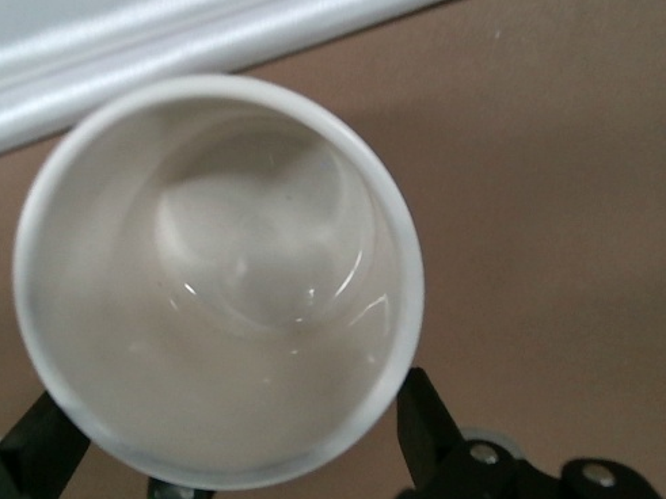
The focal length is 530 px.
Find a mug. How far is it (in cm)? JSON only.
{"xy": [221, 280], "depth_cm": 18.8}
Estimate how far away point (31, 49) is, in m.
0.20
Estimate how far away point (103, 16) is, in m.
0.19
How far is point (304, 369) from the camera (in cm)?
16.1
